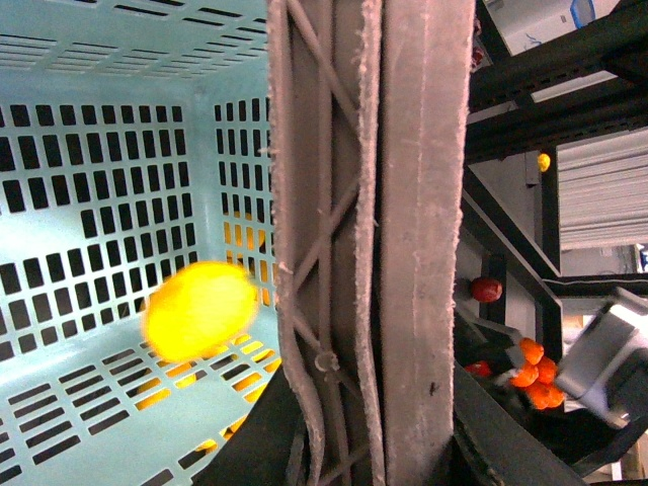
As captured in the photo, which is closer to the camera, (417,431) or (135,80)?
(417,431)

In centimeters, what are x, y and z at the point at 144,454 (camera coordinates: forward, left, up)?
(24.1, 10.8, -12.4)

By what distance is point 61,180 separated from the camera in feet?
0.92

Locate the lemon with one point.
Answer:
[197, 309]

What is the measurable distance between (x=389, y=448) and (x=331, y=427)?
0.035ft

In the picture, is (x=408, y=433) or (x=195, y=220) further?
(x=195, y=220)

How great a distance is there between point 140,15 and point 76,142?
0.449ft

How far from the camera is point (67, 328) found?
0.31m

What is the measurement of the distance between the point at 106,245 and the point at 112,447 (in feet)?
0.49

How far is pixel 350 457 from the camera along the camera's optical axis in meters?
0.07

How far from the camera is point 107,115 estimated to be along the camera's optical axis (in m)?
0.29

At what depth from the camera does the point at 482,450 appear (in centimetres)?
6.5

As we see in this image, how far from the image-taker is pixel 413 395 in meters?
0.07

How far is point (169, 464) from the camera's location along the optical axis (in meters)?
0.24

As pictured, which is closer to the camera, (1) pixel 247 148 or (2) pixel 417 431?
(2) pixel 417 431

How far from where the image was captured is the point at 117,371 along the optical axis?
30.6 cm

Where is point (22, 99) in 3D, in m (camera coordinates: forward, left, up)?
(0.247, 0.185, 0.091)

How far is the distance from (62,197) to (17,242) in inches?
1.60
